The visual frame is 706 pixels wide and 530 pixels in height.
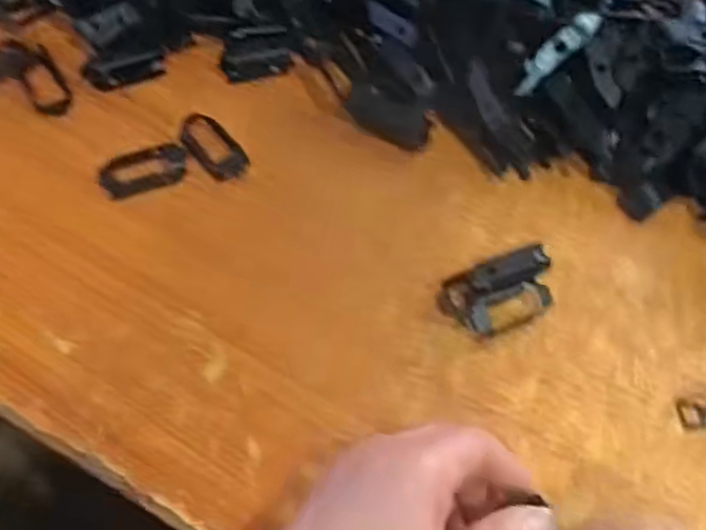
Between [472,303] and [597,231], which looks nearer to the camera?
[472,303]

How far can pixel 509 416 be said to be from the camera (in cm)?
38.5

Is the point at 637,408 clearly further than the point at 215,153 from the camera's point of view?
No

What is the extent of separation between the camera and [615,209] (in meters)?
0.451

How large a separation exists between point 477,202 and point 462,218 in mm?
14

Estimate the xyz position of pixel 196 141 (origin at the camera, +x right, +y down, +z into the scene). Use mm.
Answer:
(-92, -73, 441)

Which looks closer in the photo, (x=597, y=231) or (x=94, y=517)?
(x=597, y=231)

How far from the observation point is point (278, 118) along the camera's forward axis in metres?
0.460

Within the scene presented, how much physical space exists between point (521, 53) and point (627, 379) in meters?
0.202

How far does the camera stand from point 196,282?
1.322ft

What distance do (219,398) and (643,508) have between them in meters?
0.218

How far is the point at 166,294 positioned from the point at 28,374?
0.256 ft

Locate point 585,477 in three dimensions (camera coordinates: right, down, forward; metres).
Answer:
(0.117, 0.107, 0.373)

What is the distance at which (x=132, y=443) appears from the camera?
362 millimetres

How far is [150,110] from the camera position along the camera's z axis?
0.453 meters

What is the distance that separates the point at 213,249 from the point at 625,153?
0.245 m

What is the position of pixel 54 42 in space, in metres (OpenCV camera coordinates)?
(-0.187, -0.139, 0.467)

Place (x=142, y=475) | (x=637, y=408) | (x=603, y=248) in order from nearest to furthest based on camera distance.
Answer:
(x=142, y=475) → (x=637, y=408) → (x=603, y=248)

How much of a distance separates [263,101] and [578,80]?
0.630ft

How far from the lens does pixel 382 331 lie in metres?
0.403

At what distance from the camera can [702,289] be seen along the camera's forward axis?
16.90 inches

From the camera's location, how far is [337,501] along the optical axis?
0.288 metres

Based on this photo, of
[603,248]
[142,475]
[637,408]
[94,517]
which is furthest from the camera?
[94,517]
